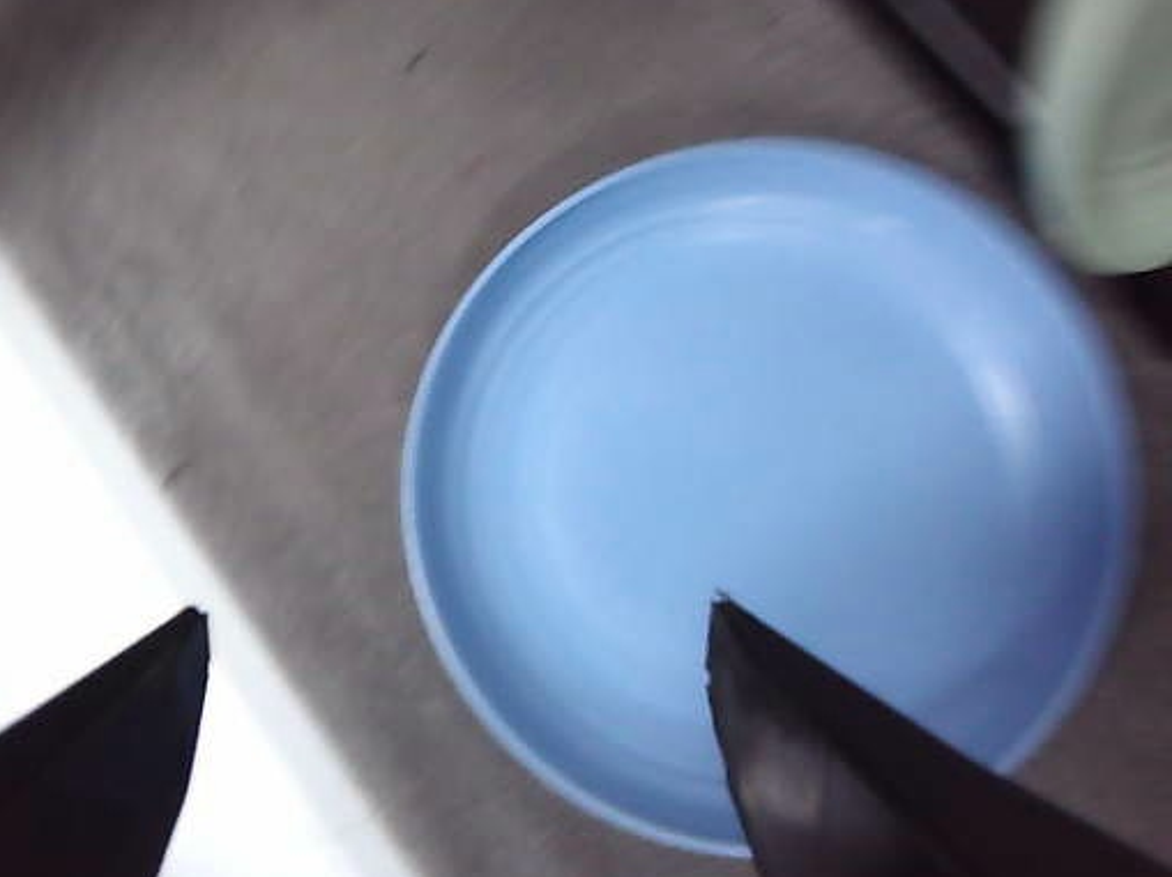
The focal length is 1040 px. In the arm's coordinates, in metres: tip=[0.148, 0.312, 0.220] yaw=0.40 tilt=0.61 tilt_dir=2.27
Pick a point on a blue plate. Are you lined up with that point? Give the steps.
Blue plate: at (770, 489)
Where the gripper would land if it went straight down: (582, 626)
Gap right in the image ≈ 0.057 m
Gap up in the image ≈ 0.042 m
Image right, in the arm's axes = (cos(yaw), sin(yaw)) = (cos(0.40), sin(0.40)) = (0.921, 0.389)
Image up, in the arm's axes = (-sin(yaw), cos(yaw)) = (-0.389, 0.921)
Move = gap right × image right + gap up × image up = 0.057 × (0.921, 0.389) + 0.042 × (-0.389, 0.921) = (0.036, 0.061) m
New position = tip + move = (0.148, 0.312) + (0.036, 0.061) = (0.184, 0.373) m
Distance to move = √(0.036² + 0.061²) = 0.071 m
Lined up (within 0.02 m)? 0.071 ≥ 0.02, so no
